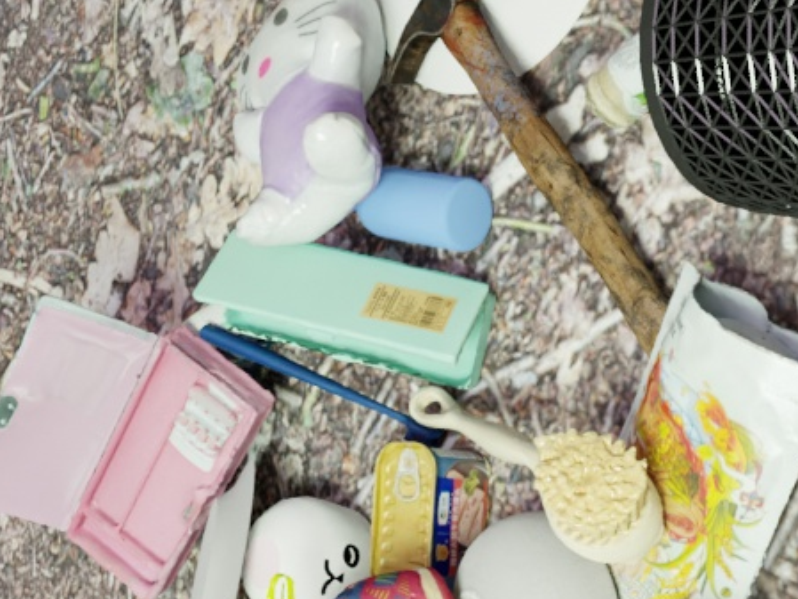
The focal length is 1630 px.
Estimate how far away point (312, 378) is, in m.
1.10
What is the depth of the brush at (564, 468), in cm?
96.5
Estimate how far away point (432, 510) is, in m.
1.02
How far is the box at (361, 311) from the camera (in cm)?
105.6
